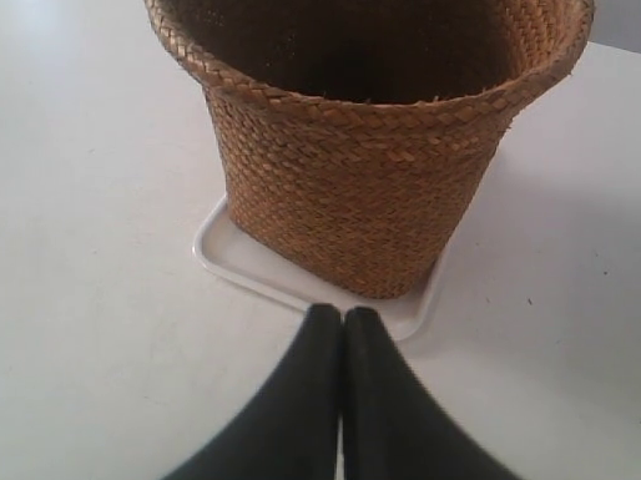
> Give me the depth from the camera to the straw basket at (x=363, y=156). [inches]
Roughly 12.8 in
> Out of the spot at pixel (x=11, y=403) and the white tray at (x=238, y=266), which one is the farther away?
The white tray at (x=238, y=266)
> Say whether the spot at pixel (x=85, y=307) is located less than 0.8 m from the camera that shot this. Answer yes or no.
Yes
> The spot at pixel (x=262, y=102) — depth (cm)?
Roughly 28.6 cm
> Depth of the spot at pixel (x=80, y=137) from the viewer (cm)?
Roughly 59.3 cm
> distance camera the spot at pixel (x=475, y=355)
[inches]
Roughly 18.2 in
